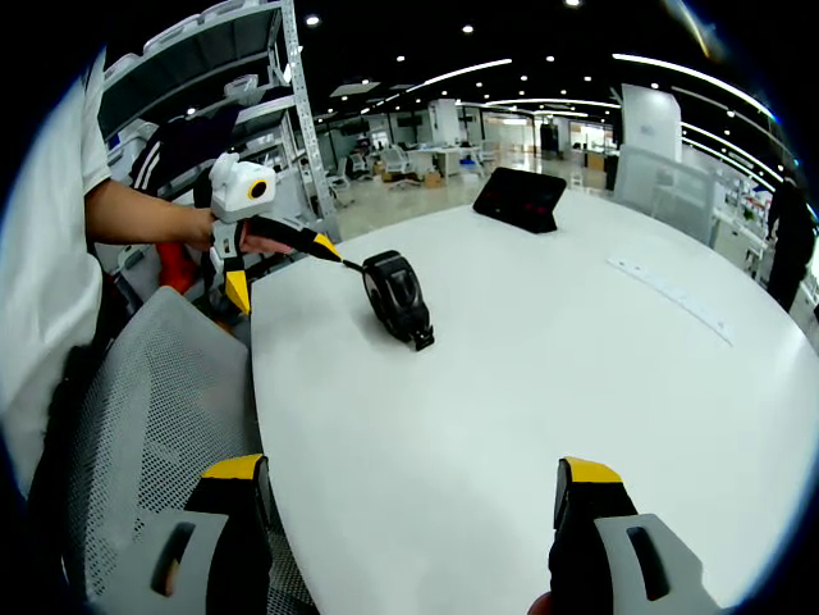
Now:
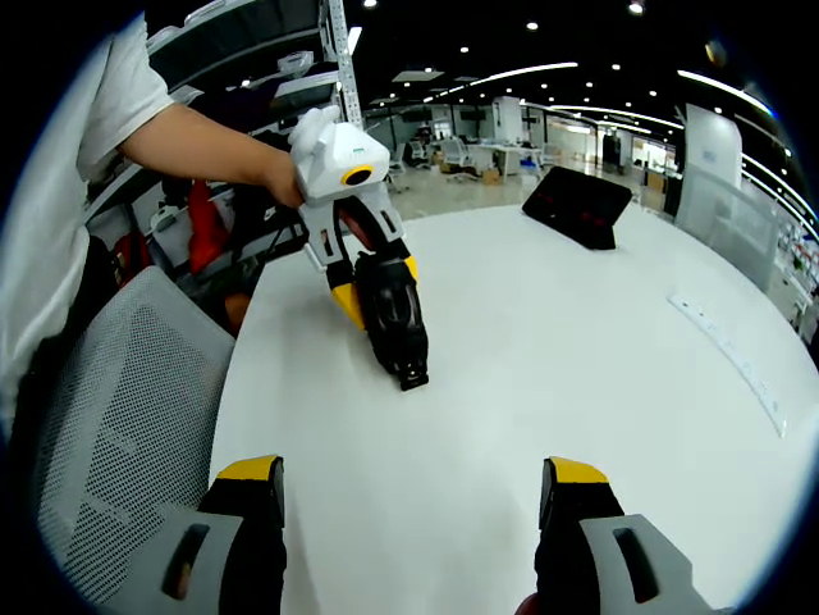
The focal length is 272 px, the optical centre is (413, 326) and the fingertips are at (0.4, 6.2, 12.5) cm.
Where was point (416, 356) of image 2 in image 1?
[423, 324]
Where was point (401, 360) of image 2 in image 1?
[411, 329]
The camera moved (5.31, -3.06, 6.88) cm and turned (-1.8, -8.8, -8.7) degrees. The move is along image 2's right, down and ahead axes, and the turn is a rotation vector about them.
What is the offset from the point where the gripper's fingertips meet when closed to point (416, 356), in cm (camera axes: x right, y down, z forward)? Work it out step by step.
Same point in image 1: (423, 324)
Lens distortion: small
Corrected for the turn = (423, 324) rotated by (1.8, 8.8, 8.7) degrees = (466, 320)
Disparity in x = 466 - 416 = 50 px
Pixels from centre = 466 - 413 = 53 px
Depth = (focal length * move right - pixels from centre * move ahead) / disparity = (272 * 5.31 - 53 * 6.88) / 50 = (1444.32 - 364.64) / 50 = 1079.68 / 50 = 21.6 cm
Right of the camera = (x - centre x) * depth / focal length = (416 - 413) * 21.6 / 272 = 0.2 cm
Down from the camera = (y - centre y) * depth / focal length = (356 - 326) * 21.6 / 272 = 2.4 cm
From the fingertips = (right, down, depth) - fingertips = (0.2, 2.4, 21.6) - (0.4, 6.2, 12.5) = (-0.2, -3.8, 9.1) cm
Would the fingertips close on that exact spot? no
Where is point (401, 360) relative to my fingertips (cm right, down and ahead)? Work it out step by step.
Same point in image 1: (411, 329)
Lens distortion: small
Corrected for the turn = (411, 329) rotated by (1.8, 8.8, 8.7) degrees = (453, 323)
Disparity in x = 453 - 401 = 52 px
Pixels from centre = 453 - 413 = 40 px
Depth = (focal length * move right - pixels from centre * move ahead) / disparity = (272 * 5.31 - 40 * 6.88) / 52 = (1444.32 - 275.2) / 52 = 1169.12 / 52 = 22.5 cm
Right of the camera = (x - centre x) * depth / focal length = (401 - 413) * 22.5 / 272 = -1.0 cm
Down from the camera = (y - centre y) * depth / focal length = (360 - 326) * 22.5 / 272 = 2.8 cm
From the fingertips = (right, down, depth) - fingertips = (-1.0, 2.8, 22.5) - (0.4, 6.2, 12.5) = (-1.4, -3.4, 10.0) cm
Would the fingertips close on that exact spot? no
